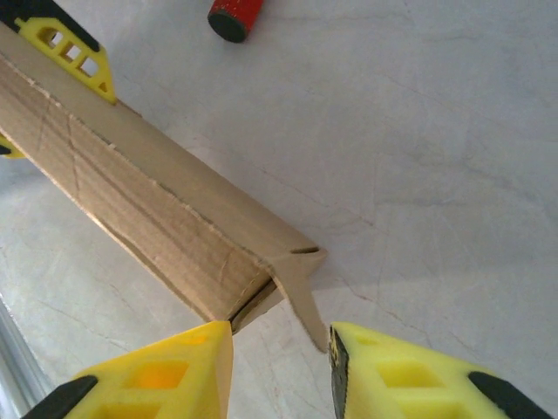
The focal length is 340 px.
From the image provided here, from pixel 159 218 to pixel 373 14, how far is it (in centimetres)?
28.0

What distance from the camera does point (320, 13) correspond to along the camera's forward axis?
0.31m

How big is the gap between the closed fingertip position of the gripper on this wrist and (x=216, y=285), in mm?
39

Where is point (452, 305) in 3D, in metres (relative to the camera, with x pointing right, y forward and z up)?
(0.121, 0.232, -0.065)

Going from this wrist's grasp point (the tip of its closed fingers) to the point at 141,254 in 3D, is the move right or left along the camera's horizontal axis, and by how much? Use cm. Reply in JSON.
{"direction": "left", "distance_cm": 5.4}

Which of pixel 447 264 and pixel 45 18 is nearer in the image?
pixel 45 18

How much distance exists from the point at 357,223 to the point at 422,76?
0.13m

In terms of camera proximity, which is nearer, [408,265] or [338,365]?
[338,365]

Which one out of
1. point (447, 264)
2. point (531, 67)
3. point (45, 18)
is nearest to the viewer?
point (45, 18)

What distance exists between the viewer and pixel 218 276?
12.2cm

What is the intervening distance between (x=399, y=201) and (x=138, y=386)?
0.748 feet

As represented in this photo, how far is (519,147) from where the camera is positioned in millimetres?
247

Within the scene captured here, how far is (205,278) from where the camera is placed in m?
0.12

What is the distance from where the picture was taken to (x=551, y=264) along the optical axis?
0.736ft

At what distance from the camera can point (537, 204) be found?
0.23 metres

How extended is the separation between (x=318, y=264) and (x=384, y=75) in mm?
167

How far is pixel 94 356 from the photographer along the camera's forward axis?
282mm

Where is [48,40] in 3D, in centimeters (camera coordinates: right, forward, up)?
(-13.0, 19.5, 9.8)

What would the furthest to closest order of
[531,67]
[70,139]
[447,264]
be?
[531,67] > [447,264] > [70,139]

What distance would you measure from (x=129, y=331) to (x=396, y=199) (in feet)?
0.78

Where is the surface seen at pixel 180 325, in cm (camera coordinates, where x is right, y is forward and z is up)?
(-7.6, 27.2, -9.1)

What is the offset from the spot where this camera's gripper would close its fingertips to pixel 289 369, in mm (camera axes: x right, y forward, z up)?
(9, 153, -79)

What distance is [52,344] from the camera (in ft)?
0.96

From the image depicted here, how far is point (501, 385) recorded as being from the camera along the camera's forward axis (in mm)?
61

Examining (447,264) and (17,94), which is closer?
(17,94)

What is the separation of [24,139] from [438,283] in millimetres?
256

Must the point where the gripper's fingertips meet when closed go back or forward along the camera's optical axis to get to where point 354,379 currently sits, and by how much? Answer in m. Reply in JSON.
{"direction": "back", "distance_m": 0.027}
